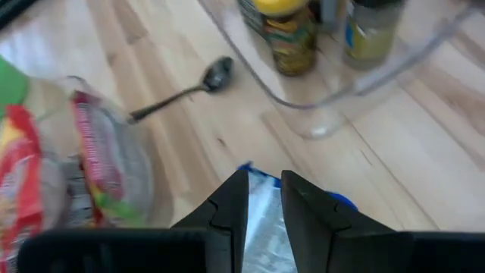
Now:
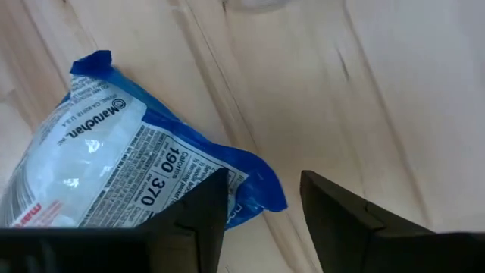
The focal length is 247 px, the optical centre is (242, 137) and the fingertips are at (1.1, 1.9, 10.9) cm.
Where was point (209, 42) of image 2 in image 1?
[297, 153]
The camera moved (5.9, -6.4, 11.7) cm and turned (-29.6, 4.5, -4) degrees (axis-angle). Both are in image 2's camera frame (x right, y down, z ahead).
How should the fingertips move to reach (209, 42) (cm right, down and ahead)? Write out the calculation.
In image 1: (297, 153)
Lens distortion: small
Without the rotation = (297, 153) rotated by (29.6, -4.5, 4) degrees = (285, 22)
Shift in x = 285 - 209 = 76 px
Pixels from centre = 285 - 242 = 43 px
Depth = (focal length * move right - pixels from centre * move ahead) / shift = (247 * 5.9 - 43 * 11.7) / 76 = (1457.3 - 503.1) / 76 = 954.2 / 76 = 12.6 cm
Right of the camera = (x - centre x) * depth / focal length = (209 - 242) * 12.6 / 247 = -1.7 cm
Down from the camera = (y - centre y) * depth / focal length = (42 - 137) * 12.6 / 247 = -4.8 cm
Offset = (right, down, depth) - fingertips = (-1.7, -4.8, 12.6) - (1.1, 1.9, 10.9) = (-2.8, -6.7, 1.7) cm
Between the fingers? no
